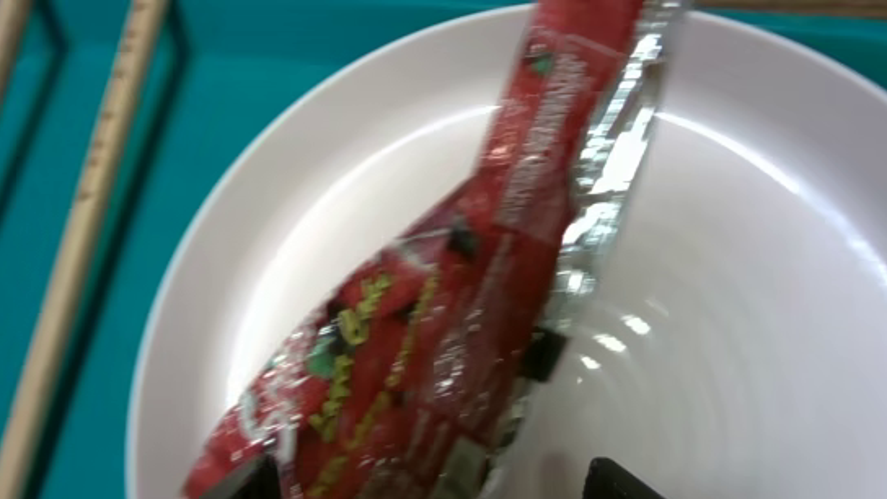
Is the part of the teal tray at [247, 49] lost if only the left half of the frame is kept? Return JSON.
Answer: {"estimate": "no"}
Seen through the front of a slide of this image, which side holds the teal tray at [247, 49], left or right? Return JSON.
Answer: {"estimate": "left"}
